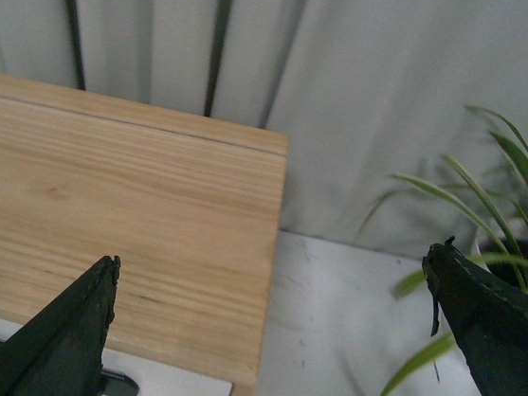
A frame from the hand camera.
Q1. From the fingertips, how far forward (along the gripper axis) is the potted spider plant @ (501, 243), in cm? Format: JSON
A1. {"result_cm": 24.7}

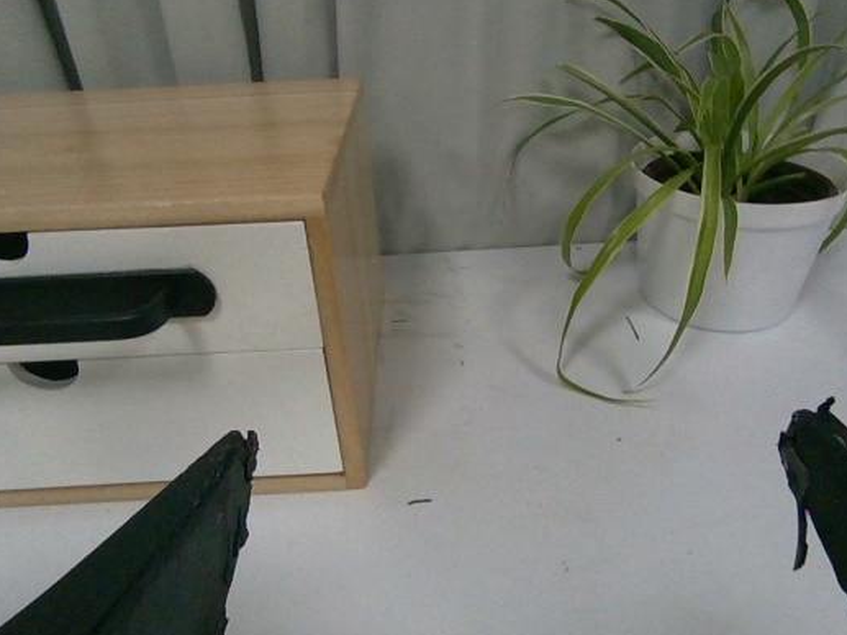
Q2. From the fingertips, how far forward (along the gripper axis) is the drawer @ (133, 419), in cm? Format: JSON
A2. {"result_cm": 22.8}

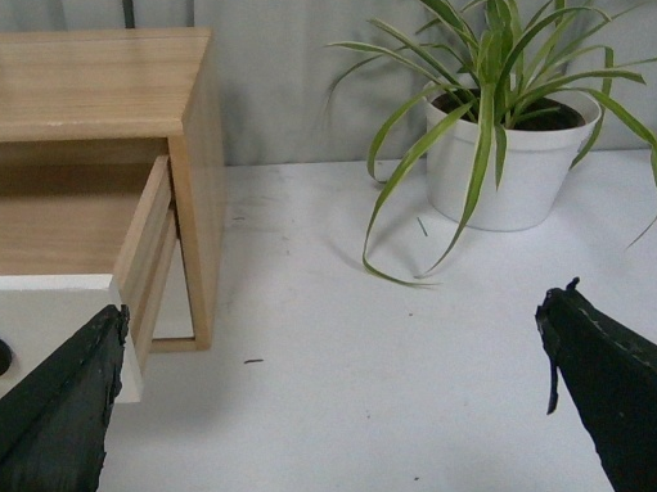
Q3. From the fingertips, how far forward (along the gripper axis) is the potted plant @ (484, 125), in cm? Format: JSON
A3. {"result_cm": 37.8}

